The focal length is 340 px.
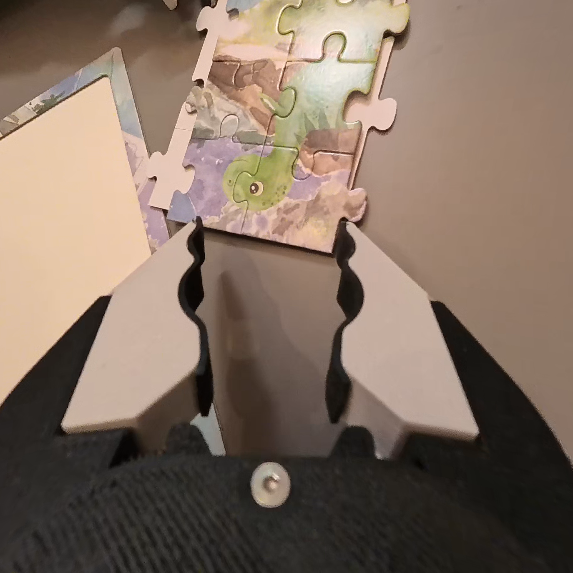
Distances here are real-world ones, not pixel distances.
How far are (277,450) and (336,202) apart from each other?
11.4 centimetres

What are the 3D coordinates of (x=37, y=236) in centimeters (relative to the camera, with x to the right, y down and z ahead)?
(-16.0, -3.3, 20.5)

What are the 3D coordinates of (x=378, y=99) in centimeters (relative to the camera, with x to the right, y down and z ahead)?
(4.4, -9.0, 15.4)

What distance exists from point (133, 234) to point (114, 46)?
133mm

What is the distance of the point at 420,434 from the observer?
65 mm

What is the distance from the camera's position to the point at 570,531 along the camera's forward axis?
2.15 inches

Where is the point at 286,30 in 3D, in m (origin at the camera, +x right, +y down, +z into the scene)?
(0.000, -0.141, 0.170)

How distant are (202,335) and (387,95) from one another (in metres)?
0.143

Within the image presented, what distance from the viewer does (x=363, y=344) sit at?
0.080m

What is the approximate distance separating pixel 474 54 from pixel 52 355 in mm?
194

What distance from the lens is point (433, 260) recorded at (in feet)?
0.471

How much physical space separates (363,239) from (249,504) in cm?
8.8

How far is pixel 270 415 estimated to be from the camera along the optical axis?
0.157 m

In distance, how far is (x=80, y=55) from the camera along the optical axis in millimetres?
210

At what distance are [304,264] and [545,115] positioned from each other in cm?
11.7

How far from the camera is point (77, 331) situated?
8.0 cm

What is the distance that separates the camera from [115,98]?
0.198m

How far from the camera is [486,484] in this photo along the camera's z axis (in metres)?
0.059
